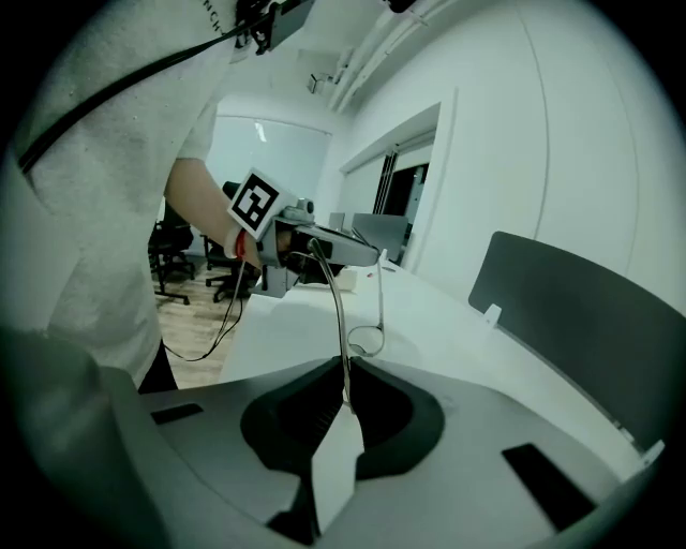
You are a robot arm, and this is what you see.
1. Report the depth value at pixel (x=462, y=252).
58.5 centimetres
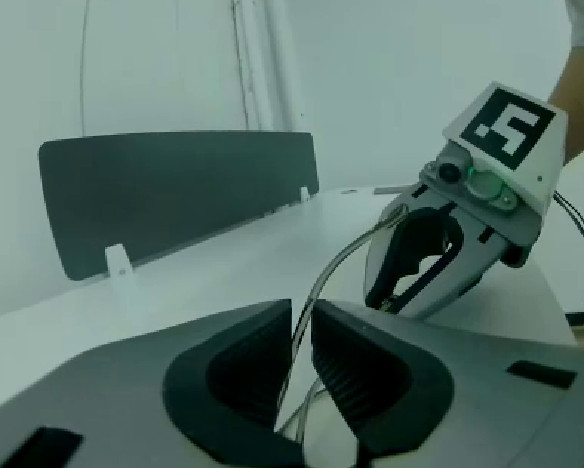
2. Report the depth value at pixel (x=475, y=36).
49.3 centimetres
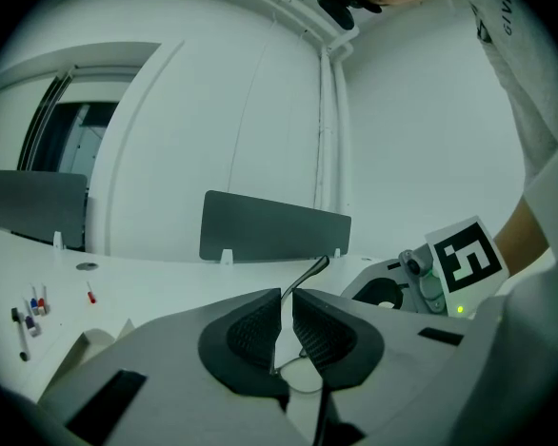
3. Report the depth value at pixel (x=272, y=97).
70.2 centimetres
